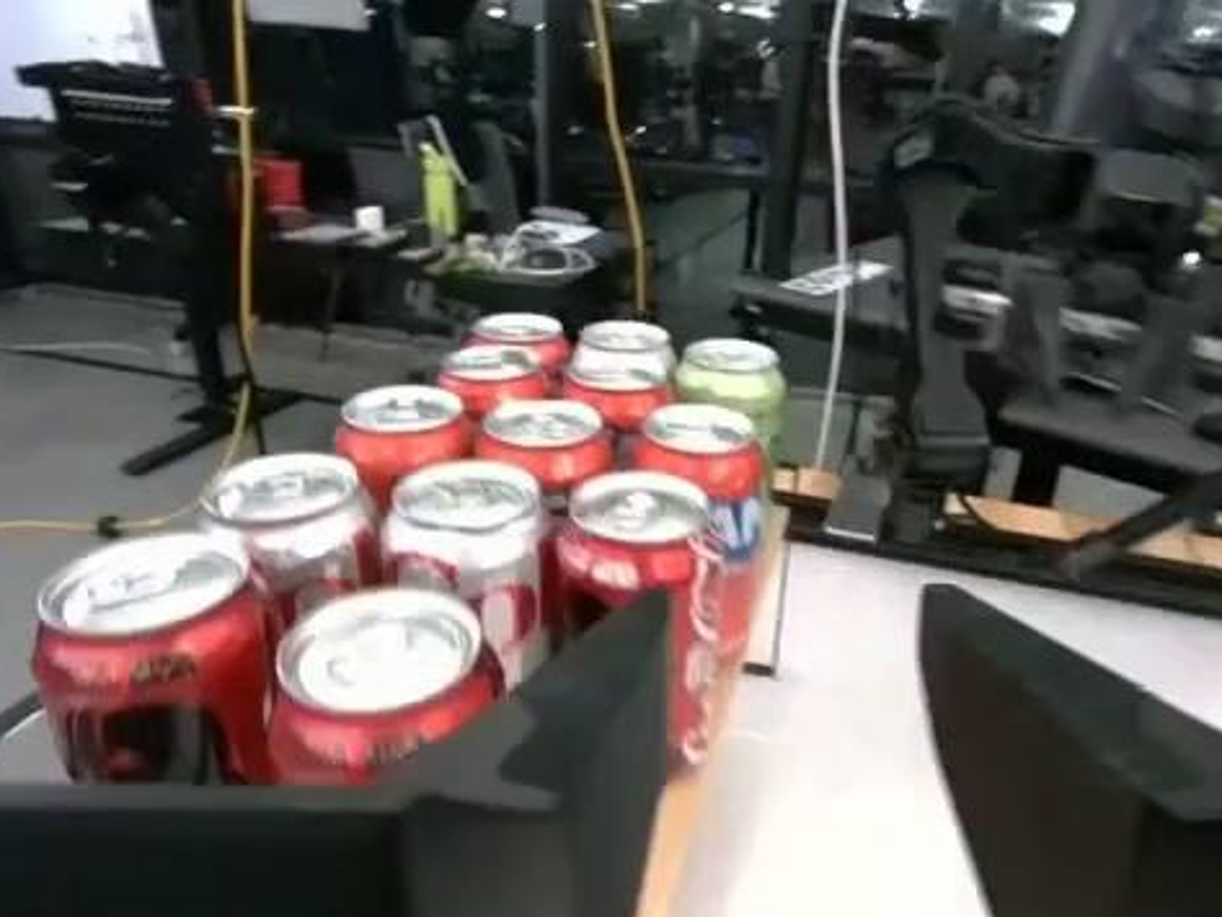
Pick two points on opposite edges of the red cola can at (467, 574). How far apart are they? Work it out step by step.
Physical size ≈ 5.6 cm
Endpoints: (386, 577), (543, 573)
Size in the image = √((543 - 386)² + (577 - 573)²) = 157 px
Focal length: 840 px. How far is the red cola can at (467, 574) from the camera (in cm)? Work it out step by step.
Depth = focal length · physical size / size in the image = 840 · 5.6 / 157 = 30.0 cm
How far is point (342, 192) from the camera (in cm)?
265.2
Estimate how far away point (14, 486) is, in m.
2.35
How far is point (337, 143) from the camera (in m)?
2.60
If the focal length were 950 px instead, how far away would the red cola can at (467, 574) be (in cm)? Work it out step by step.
Depth = focal length · physical size / size in the image = 950 · 5.6 / 157 = 33.9 cm
